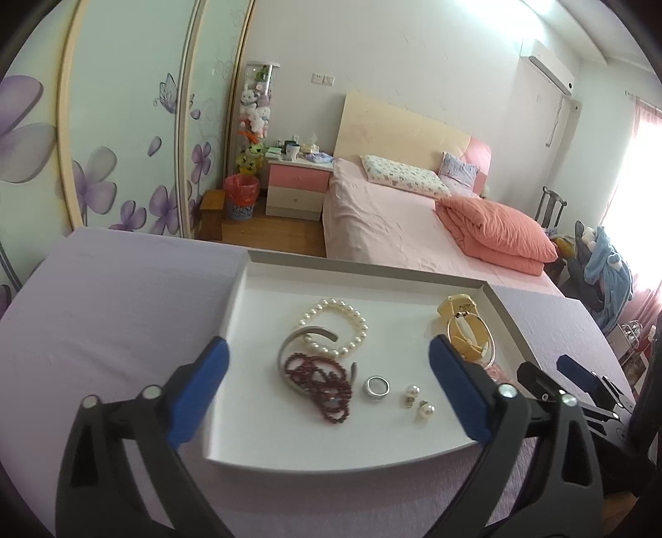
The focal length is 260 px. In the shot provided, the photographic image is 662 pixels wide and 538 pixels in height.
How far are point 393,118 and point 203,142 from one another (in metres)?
1.45

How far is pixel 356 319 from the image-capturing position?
254 millimetres

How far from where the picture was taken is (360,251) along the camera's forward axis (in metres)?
1.00

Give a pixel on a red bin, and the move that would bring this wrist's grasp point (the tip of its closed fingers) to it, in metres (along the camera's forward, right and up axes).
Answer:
(242,195), offset (1.517, -0.608, 0.556)

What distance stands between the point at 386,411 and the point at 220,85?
6.357ft

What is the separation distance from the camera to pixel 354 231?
113.2cm

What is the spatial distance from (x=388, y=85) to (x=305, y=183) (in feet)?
3.62

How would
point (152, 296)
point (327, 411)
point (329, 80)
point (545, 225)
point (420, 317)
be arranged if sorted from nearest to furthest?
point (327, 411) → point (152, 296) → point (420, 317) → point (329, 80) → point (545, 225)

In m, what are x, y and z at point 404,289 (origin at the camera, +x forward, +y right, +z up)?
(0.305, 0.091, -0.024)

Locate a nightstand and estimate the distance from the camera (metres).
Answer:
(297, 182), 1.761 metres

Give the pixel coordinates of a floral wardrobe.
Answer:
(115, 145)

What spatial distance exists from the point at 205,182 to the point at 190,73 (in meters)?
0.84

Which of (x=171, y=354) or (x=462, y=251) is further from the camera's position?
(x=462, y=251)

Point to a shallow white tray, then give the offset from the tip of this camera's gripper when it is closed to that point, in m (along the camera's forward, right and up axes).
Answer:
(264,298), offset (0.124, -0.067, 0.006)

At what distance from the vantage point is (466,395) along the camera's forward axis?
2.87 inches

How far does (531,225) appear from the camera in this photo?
1.12 metres

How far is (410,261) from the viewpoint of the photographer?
3.203ft

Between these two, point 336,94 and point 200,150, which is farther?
point 336,94

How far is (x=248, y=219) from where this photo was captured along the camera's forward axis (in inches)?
70.57

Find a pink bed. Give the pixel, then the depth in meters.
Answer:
(397, 232), 1.147 meters

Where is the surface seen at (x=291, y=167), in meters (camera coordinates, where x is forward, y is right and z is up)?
(1.690, -0.276, 0.728)

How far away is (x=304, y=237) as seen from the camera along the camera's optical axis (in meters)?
1.76
